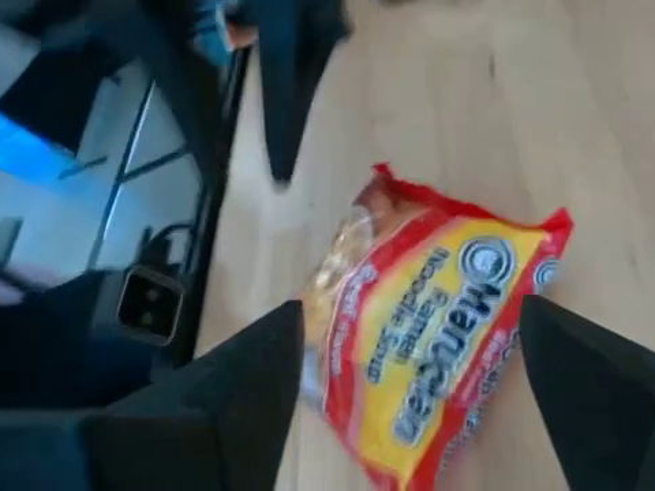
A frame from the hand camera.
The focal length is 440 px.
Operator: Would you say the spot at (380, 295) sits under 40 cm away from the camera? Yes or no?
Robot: yes
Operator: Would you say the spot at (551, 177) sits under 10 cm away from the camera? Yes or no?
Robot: no
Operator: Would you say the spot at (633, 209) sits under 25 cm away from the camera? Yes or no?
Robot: yes
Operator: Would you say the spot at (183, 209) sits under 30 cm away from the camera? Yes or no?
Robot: no
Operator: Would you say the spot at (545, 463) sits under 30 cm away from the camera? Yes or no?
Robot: yes
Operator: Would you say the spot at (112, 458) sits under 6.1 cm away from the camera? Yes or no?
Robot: yes
